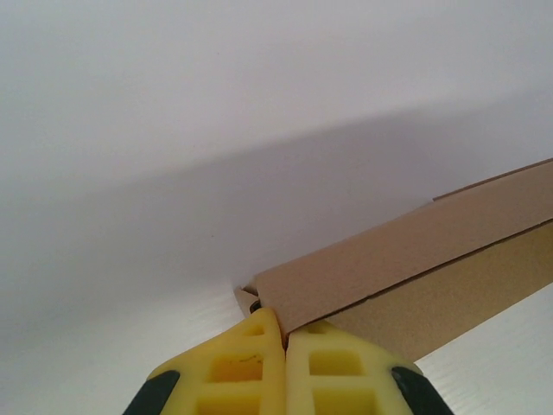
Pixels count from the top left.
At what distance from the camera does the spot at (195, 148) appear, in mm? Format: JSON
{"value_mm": 222}
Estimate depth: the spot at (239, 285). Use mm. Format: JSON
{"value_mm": 207}
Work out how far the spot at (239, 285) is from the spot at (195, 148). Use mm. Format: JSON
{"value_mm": 93}
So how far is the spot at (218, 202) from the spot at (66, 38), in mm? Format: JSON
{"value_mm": 150}
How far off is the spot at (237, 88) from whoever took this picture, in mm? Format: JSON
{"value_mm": 238}
